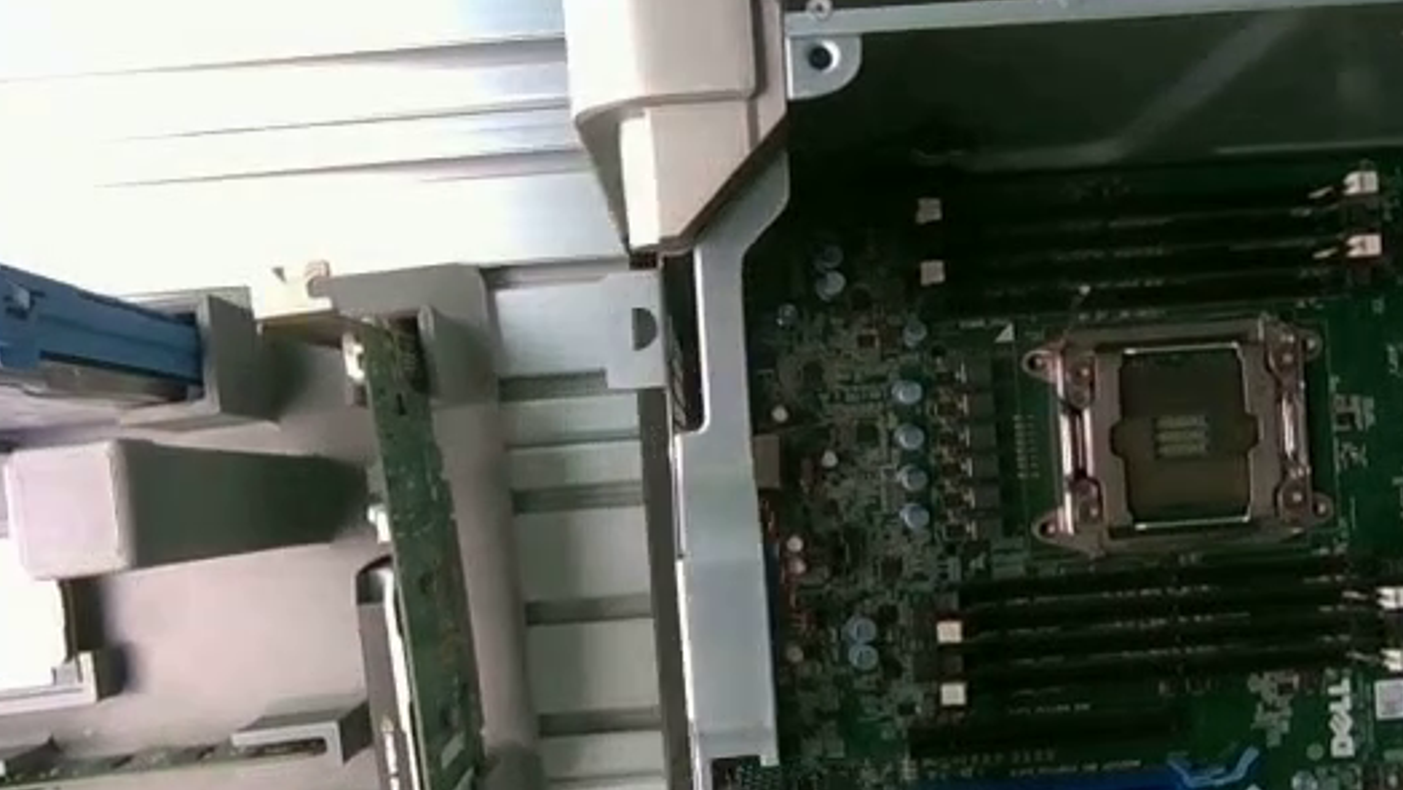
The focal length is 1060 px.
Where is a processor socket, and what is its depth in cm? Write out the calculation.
Pixel: (1179, 416)
Opposite edges: (1057, 444), (1306, 426)
Size in pixels = sqrt((1306 - 1057)**2 + (444 - 426)**2) = 250 px
Actual size ~ 8.5 cm
Distance = focal length * actual size / size in pixels = 1060 * 8.5 / 250 = 36.0 cm
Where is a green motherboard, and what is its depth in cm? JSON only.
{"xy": [1174, 478], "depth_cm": 35.1}
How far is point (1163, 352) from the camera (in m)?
0.352
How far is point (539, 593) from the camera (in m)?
0.370
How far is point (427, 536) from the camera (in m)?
0.317
